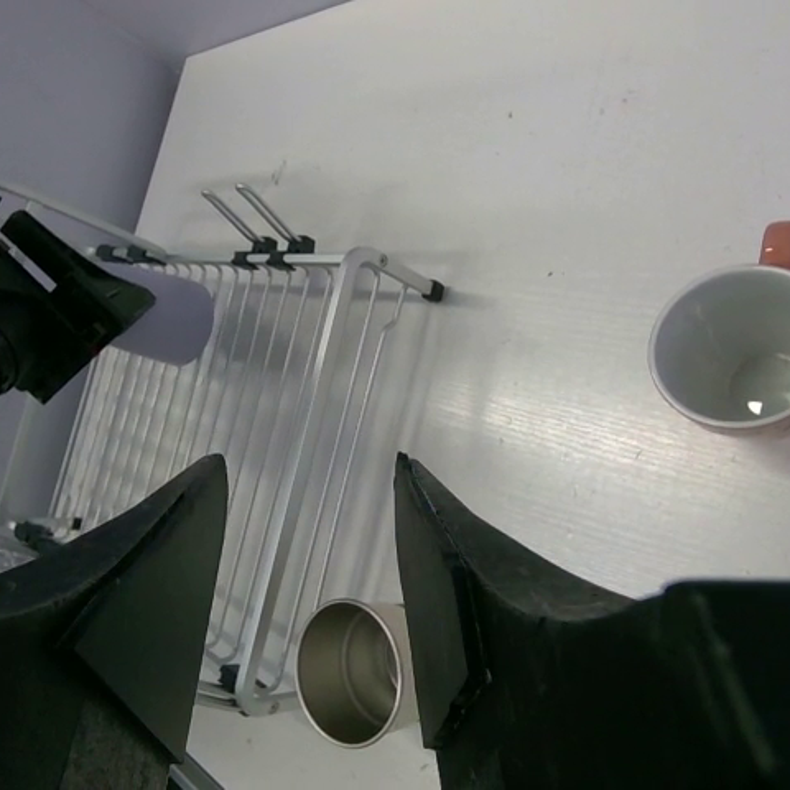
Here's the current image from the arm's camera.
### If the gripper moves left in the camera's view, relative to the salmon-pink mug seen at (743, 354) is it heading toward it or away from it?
away from it

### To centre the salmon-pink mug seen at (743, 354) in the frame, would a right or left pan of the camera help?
right

